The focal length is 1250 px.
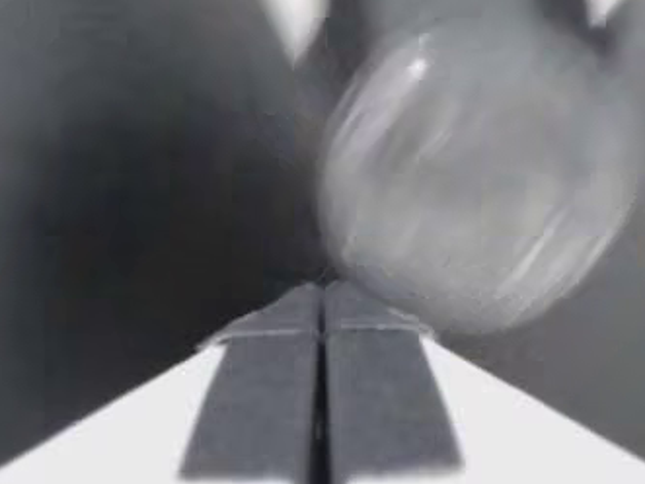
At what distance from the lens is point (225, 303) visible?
255 millimetres

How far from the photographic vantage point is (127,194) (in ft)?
0.864

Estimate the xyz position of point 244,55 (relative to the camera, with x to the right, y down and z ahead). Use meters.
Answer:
(-0.018, -0.043, 0.291)

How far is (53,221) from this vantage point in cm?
25.6

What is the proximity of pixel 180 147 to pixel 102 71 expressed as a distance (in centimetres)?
2.6

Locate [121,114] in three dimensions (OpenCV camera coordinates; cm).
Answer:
(-4.4, -2.8, 27.4)

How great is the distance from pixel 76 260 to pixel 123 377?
28 mm

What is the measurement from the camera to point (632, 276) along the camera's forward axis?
0.928ft

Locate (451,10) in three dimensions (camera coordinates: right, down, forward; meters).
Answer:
(0.032, -0.058, 0.314)

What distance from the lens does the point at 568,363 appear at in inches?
10.48

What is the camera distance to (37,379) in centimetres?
23.6

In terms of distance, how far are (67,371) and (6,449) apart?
1.9cm

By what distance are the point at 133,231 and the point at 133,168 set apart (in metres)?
0.016

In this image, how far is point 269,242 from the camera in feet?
0.870

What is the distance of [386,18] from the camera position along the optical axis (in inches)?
12.09

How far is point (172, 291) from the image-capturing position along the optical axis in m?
0.254

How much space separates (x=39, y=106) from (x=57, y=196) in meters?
0.024
